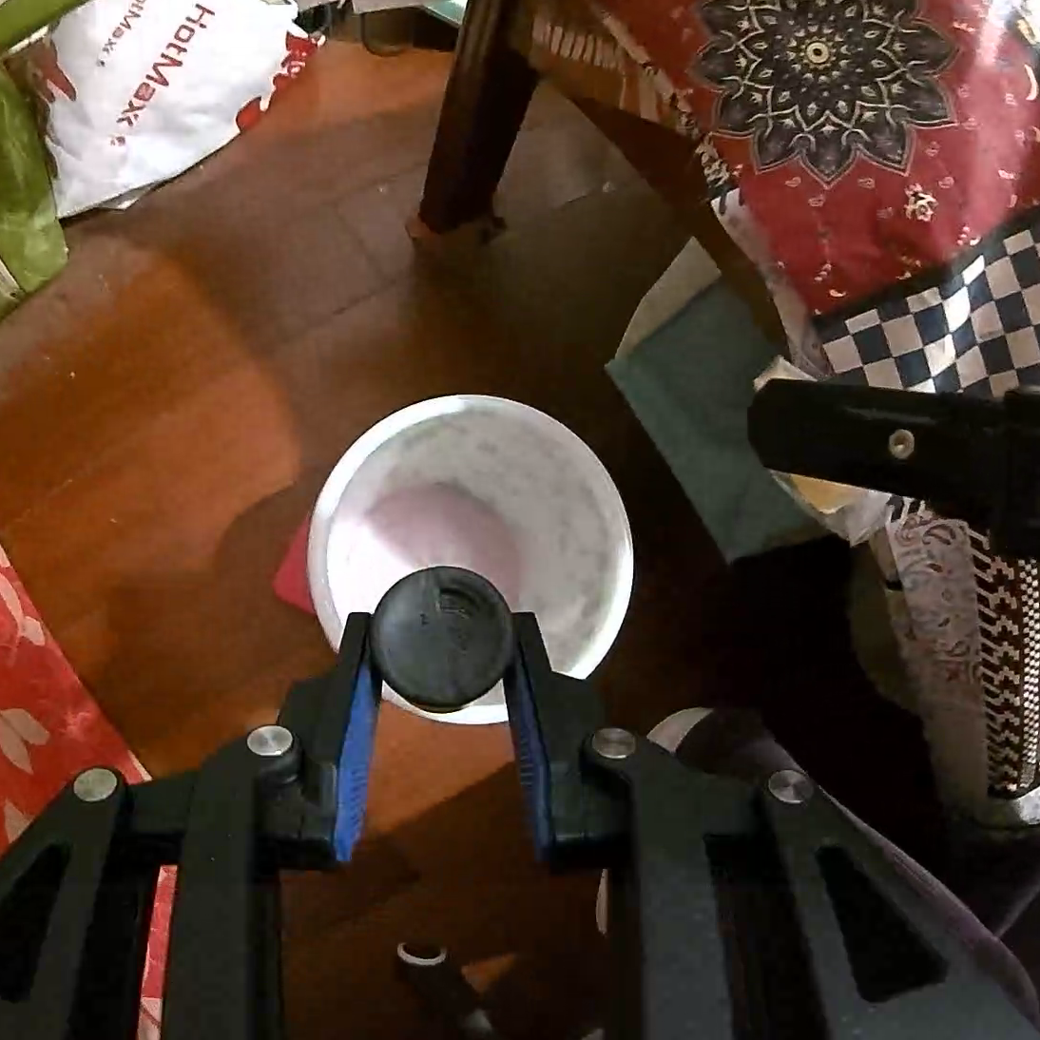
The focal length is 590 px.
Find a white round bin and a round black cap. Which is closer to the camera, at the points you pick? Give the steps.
White round bin: at (472, 529), depth: about 47.6 cm
Round black cap: at (441, 650), depth: about 10.7 cm
Comparison: 10.7 < 47.6
Closer: round black cap
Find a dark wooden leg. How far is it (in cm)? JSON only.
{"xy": [482, 83], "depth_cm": 35.1}
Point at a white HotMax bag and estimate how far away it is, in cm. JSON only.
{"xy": [159, 83], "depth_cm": 42.3}
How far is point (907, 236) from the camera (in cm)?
14.9
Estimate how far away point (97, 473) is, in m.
0.469
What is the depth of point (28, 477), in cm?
45.5
